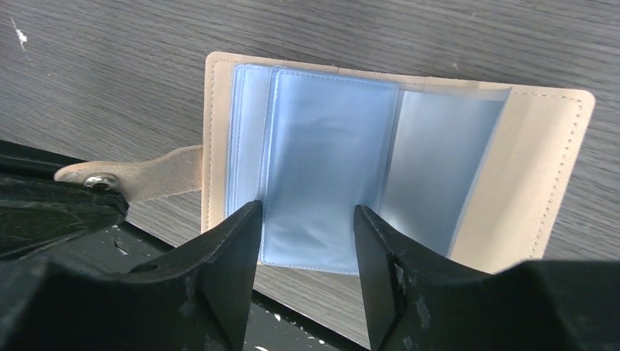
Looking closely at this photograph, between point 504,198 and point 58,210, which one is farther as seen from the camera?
point 504,198

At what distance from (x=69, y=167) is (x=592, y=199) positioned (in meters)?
0.199

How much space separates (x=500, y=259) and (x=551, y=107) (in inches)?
2.75

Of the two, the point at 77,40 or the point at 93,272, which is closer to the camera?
the point at 77,40

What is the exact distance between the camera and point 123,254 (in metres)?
0.234

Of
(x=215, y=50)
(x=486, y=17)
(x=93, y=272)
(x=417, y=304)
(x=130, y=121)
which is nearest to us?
(x=417, y=304)

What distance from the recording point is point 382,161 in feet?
0.490

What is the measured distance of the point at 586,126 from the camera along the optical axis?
0.126 metres

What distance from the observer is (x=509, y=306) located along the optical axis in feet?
0.125

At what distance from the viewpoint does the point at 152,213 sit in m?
0.217

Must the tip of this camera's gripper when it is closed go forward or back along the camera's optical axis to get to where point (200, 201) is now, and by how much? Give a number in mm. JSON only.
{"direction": "forward", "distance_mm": 51}

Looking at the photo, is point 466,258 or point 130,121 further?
point 130,121

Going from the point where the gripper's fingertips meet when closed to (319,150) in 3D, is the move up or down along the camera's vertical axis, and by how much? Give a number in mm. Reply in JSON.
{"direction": "up", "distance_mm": 29}

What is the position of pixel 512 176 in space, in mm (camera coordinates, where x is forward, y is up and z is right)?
(137, 0, 88)

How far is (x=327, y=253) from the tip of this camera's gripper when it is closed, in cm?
2.8

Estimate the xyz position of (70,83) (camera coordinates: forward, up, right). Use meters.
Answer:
(0.217, 0.065, -0.167)

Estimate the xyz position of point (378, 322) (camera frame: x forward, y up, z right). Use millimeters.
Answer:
(96, -44, 20)

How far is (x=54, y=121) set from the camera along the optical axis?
0.754 feet

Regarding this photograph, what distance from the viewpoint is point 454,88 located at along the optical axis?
138mm

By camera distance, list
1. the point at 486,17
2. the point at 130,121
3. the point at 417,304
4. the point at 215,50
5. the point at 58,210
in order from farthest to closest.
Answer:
the point at 130,121 > the point at 215,50 > the point at 486,17 > the point at 58,210 > the point at 417,304

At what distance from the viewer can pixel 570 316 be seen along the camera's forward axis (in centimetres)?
3.1

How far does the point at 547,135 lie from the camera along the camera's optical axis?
130 millimetres

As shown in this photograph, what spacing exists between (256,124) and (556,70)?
12.8 cm

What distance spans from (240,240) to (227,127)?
6.6 cm

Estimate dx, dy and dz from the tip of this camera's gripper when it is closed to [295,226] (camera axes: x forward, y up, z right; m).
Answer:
(0.009, -0.008, -0.005)
